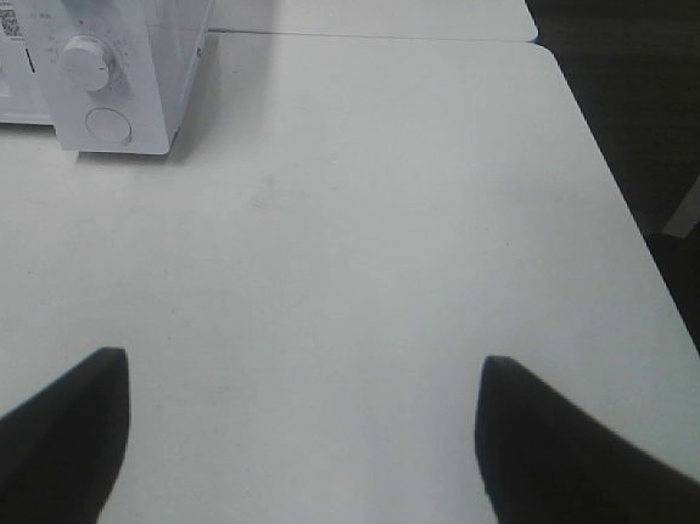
- true width of the round button at (x=108, y=125) (metres): 0.04
